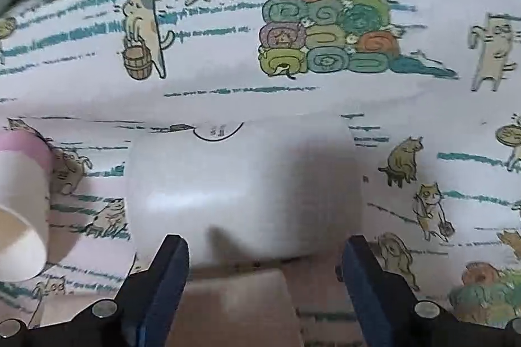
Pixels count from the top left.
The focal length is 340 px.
Prompt: How wide does the hand have to open to take the white cup located at (275, 188)? A rough figure will do. Answer in a sentence.
Response: The white cup located at (275, 188) is roughly 0.07 metres across.

Prompt: Estimate the real-world distance between the white cup located at (275, 188) and the cartoon-print cloth located at (505, 102). A rough figure will do. Answer in a sentence.
Response: A string stretched from the white cup located at (275, 188) to the cartoon-print cloth located at (505, 102) would measure 0.16 metres.

Prompt: Please report the distance between the lens and the cartoon-print cloth. A rough figure will do. Answer in a sentence.
Response: The distance between the lens and the cartoon-print cloth is 0.18 metres.

